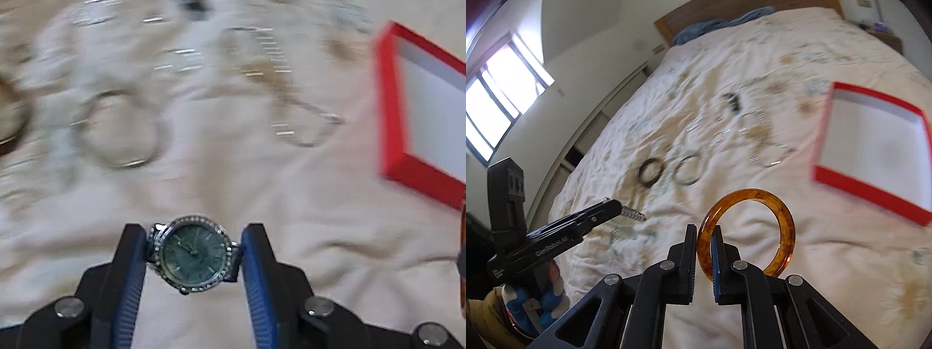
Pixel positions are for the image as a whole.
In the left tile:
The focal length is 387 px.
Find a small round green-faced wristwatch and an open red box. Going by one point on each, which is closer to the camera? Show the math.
Small round green-faced wristwatch: at (194, 253), depth ≈ 11.0 cm
Open red box: at (451, 120), depth ≈ 39.1 cm
Comparison: 11.0 < 39.1
Closer to the camera: small round green-faced wristwatch
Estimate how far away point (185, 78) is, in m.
0.337
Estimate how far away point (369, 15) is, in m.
0.468
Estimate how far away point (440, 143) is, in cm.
36.1
